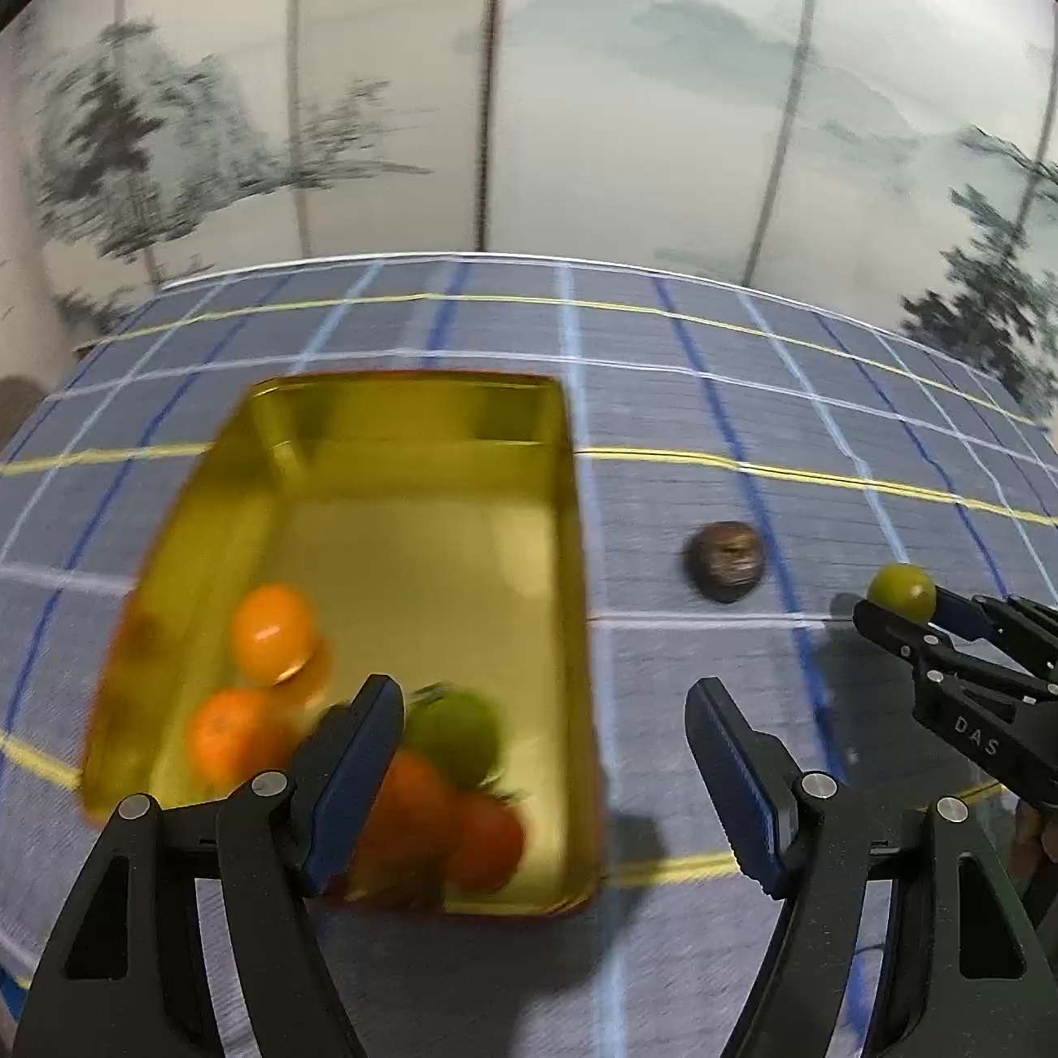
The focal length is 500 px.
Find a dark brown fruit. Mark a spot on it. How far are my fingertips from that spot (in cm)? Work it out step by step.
Where the fingertips would meet: at (539, 681), depth ~ 13.1 cm
Dark brown fruit: at (723, 556), depth ~ 21.8 cm
Forward = object depth - fingertip depth = 21.8 - 13.1 = 8.7 cm
Right of the fingertips ~ 8.3 cm
Down from the fingertips ~ -3.2 cm
Straight-line distance = sqrt(forward**2 + right**2 + down**2) = sqrt(8.7**2 + 8.3**2 + (-3.2)**2) = 12.4 cm
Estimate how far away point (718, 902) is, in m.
0.143
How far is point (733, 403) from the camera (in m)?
0.336
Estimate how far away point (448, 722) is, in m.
0.151
